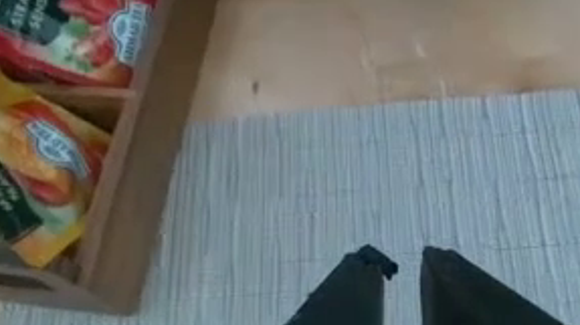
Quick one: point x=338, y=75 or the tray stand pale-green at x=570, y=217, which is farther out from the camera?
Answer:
point x=338, y=75
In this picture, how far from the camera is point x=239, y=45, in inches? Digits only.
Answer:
13.3
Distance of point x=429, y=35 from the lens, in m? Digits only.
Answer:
0.323
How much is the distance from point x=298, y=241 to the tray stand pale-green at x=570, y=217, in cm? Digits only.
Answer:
11.7
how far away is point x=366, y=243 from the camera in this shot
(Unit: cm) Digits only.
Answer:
28.0
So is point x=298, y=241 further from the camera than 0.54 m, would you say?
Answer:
No
